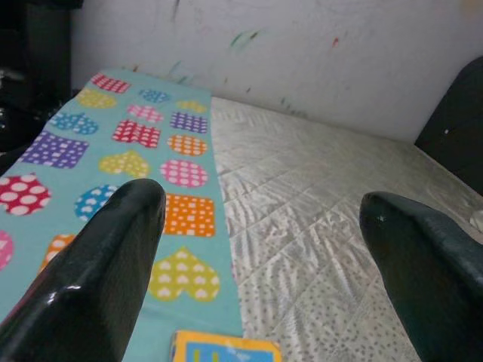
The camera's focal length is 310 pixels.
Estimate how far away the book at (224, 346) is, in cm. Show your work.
Physical size ≈ 16.2 cm
Edges: (171, 346), (278, 346)
Size in pixels = 278 - 171 = 107 px
Depth = focal length · physical size / size in pixels = 310 · 16.2 / 107 = 46.9 cm
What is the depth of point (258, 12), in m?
1.335
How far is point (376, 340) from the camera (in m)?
0.551
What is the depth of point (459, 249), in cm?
6.4
